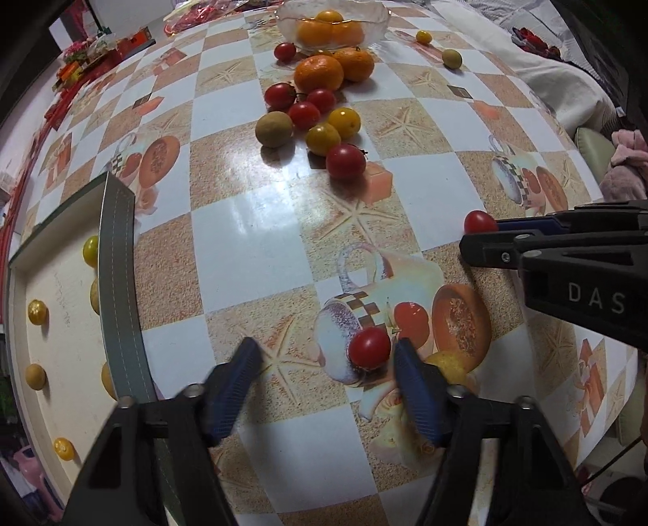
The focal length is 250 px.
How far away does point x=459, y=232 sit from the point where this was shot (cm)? 13.9 cm.
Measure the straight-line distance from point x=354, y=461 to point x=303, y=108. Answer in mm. 218 mm.
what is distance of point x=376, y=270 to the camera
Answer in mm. 133 mm.
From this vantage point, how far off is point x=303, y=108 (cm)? 13.8 cm.
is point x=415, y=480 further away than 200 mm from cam No.
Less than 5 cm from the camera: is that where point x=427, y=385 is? No.
